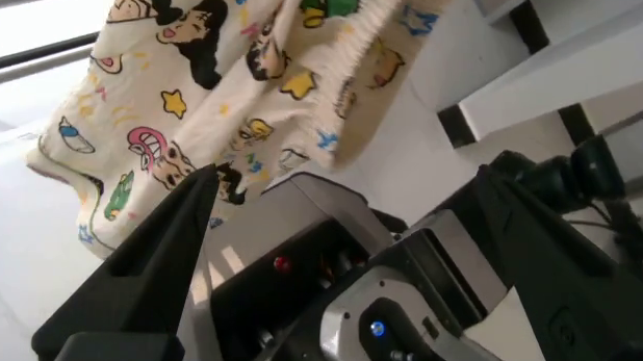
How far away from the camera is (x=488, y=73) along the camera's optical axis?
54.32 inches

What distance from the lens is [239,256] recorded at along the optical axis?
0.548 meters

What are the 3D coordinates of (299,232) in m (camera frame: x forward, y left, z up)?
(0.610, 0.041, -0.094)

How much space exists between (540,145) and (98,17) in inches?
61.14

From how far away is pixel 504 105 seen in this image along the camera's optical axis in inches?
41.38

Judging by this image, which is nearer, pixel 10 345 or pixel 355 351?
pixel 355 351

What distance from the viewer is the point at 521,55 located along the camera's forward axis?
1529 millimetres

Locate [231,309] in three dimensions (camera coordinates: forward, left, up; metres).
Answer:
(0.536, 0.144, -0.206)

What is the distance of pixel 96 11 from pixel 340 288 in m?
0.801

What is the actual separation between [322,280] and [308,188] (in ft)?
0.572

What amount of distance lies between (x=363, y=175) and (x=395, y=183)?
0.383 feet

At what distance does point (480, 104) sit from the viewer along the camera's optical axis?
3.624ft

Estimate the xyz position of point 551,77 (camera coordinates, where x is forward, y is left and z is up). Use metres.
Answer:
(0.930, -0.631, 0.283)

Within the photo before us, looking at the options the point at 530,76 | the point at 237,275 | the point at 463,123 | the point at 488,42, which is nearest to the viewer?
the point at 237,275

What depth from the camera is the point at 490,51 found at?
1418 millimetres

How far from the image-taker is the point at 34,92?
2.168 feet

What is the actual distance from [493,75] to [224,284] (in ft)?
4.460

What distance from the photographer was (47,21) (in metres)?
0.692

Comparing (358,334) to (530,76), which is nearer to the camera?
(358,334)

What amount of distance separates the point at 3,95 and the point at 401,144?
972 millimetres

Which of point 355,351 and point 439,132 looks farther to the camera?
point 439,132

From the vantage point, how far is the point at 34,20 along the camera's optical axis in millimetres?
683

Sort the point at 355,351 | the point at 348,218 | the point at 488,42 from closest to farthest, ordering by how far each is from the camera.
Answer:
the point at 355,351, the point at 348,218, the point at 488,42
